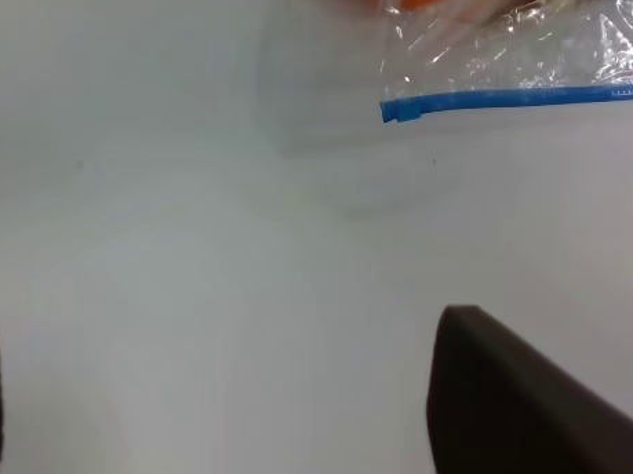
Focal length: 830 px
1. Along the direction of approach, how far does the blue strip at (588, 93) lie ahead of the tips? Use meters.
0.36 meters.
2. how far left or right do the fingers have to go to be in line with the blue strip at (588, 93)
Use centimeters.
Right: 22 centimeters.
